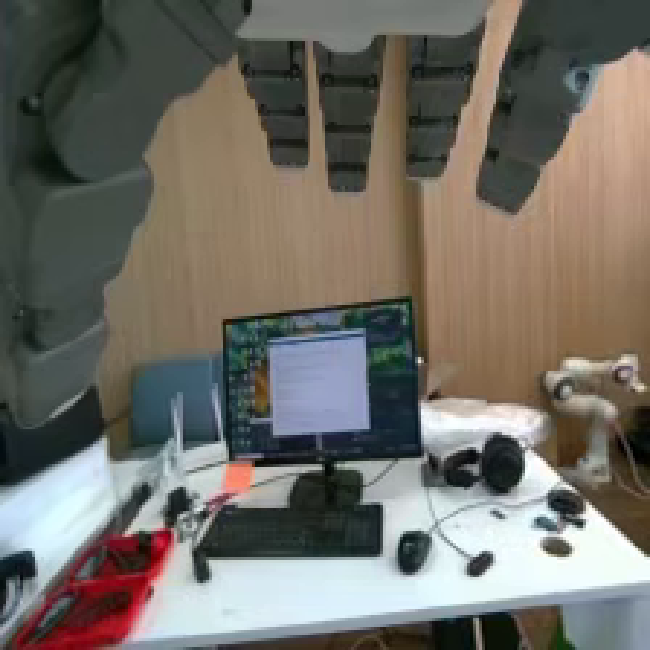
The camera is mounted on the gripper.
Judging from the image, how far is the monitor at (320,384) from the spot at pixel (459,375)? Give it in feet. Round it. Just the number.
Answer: 6
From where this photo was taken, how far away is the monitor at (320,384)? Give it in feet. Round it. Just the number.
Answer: 4
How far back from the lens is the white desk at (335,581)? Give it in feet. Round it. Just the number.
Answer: 3
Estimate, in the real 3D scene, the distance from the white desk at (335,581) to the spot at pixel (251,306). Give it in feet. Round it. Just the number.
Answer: 7
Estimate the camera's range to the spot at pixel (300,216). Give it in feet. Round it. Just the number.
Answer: 9
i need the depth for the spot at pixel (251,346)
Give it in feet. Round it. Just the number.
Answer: 4
